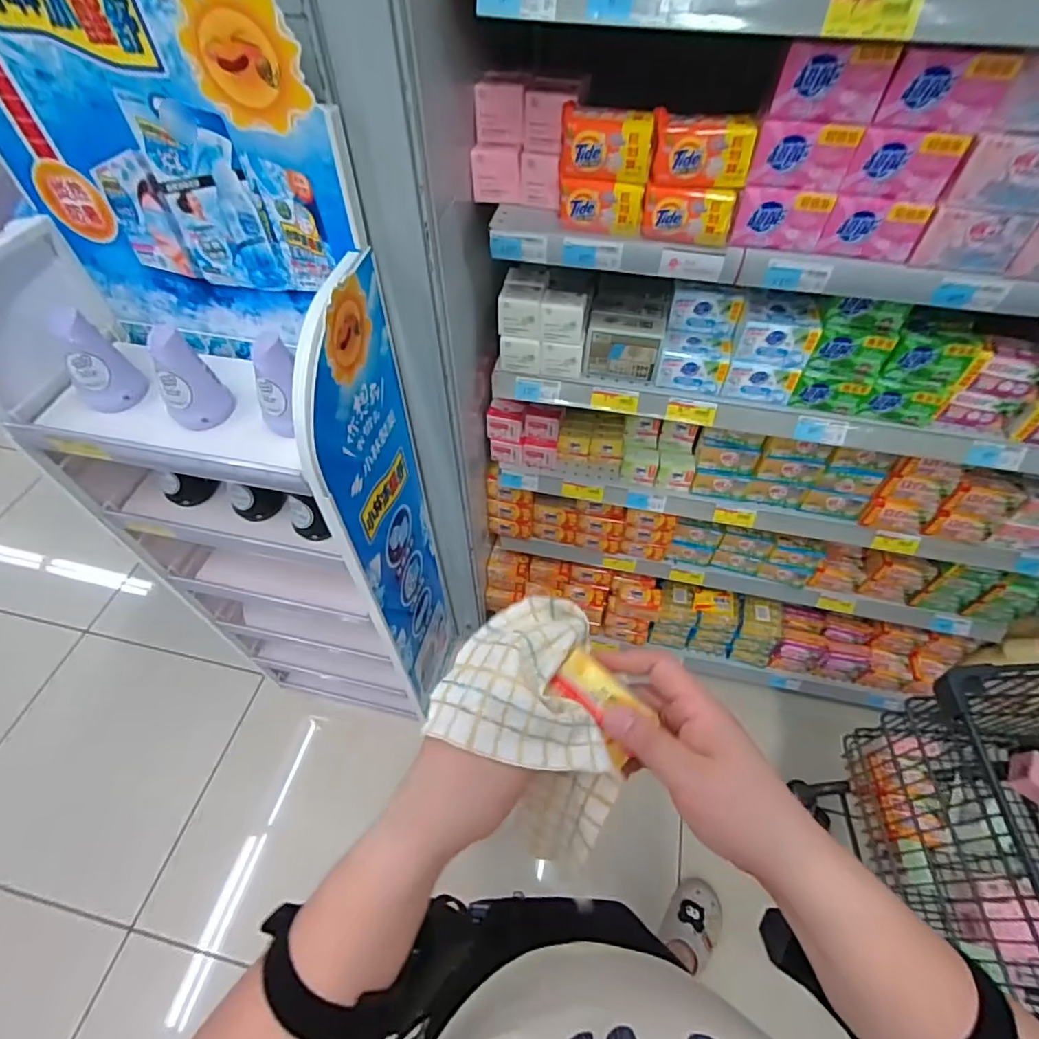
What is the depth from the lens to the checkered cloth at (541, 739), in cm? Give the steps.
Edges: (539, 596), (539, 861)
True size across the line of sight ≈ 17.2 cm
Apparent size = 861 - 596 = 265 px
Focal length ≈ 530 px
Distance from the camera = focal length × true size / apparent size = 530 × 17.2 / 265 = 34.4 cm
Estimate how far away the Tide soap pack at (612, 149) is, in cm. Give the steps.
Edges: (561, 140), (652, 149)
True size across the line of sight ≈ 11.2 cm
Apparent size = √((652 - 561)² + (149 - 140)²) = 91 px
Distance from the camera = focal length × true size / apparent size = 530 × 11.2 / 91 = 65.2 cm
